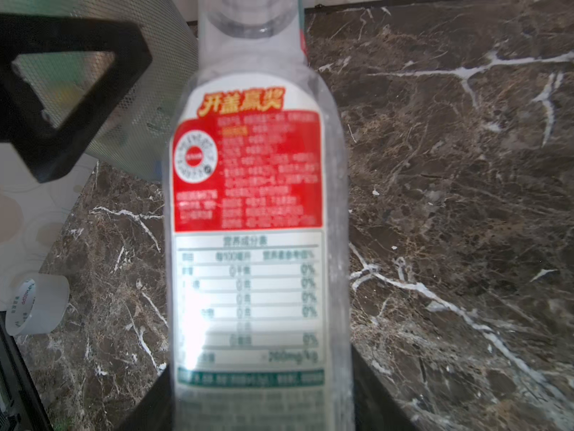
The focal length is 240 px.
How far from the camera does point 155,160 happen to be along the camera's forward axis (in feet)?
1.117

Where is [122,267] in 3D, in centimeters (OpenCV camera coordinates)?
(-27.1, 8.0, 37.2)

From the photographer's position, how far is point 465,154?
0.248 m

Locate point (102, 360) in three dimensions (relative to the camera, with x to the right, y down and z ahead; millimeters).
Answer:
(-274, 199, 333)

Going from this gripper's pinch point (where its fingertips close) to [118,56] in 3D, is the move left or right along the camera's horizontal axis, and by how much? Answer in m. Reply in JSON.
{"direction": "left", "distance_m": 0.068}

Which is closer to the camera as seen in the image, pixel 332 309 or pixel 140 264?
pixel 332 309

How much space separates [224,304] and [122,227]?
0.438m

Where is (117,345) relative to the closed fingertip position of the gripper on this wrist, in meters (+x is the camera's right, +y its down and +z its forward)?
(-0.240, 0.127, 0.236)

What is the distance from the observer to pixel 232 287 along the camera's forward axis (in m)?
0.061

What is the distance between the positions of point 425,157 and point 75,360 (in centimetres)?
55.3

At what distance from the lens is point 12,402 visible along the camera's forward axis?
0.358m

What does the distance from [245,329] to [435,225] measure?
0.762 ft

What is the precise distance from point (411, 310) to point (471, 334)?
0.141ft

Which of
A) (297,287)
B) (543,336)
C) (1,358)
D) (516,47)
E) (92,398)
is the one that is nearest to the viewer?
(297,287)

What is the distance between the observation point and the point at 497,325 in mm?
204

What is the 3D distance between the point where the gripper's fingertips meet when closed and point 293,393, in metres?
0.038

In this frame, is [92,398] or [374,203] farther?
[92,398]

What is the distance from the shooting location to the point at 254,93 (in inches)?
2.45

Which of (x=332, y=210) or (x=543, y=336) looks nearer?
(x=332, y=210)

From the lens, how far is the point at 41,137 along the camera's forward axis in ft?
0.333

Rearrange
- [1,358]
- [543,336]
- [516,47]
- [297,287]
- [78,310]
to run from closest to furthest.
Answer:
[297,287], [543,336], [516,47], [78,310], [1,358]

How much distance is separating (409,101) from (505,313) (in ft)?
0.683

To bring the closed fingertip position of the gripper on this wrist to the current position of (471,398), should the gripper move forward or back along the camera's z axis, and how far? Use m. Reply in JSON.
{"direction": "forward", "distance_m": 0.101}

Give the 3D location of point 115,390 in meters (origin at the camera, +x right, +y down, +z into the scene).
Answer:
(-0.235, 0.222, 0.310)

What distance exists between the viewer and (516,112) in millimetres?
244

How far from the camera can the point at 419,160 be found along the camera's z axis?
0.856ft
